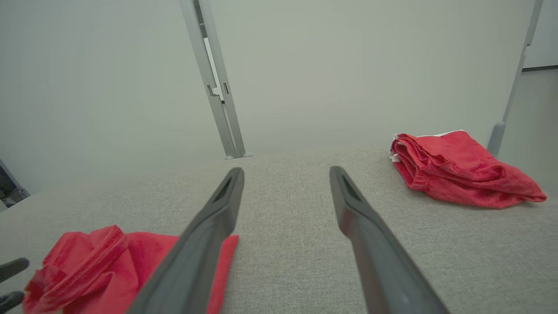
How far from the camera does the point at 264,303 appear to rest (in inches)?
7.93

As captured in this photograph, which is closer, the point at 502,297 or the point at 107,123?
the point at 502,297

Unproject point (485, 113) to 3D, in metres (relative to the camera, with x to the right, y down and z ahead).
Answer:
(0.736, -0.150, 0.728)

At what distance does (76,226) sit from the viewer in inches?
13.51

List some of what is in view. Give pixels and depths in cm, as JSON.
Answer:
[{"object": "garment", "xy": [100, 270], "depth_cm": 18.3}]

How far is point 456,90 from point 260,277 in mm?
853

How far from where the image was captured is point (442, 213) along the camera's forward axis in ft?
0.857

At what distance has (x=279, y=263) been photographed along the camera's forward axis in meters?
0.234

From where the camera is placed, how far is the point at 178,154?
0.836 meters

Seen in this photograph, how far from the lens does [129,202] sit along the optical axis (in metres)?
0.385

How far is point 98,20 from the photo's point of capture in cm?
63.1

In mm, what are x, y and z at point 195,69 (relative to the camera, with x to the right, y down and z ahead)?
(-263, -280, 694)

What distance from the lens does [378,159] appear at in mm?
393

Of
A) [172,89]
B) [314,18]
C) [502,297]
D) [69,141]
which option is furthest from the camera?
[69,141]

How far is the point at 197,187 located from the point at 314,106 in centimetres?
49.4

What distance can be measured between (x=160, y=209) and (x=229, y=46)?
1.742 feet

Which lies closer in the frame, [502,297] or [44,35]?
[502,297]
